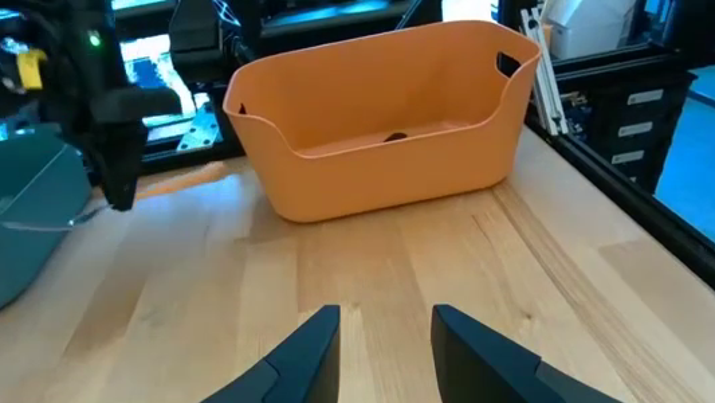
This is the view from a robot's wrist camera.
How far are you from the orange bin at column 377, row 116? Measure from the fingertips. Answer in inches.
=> approx. 17.6 inches
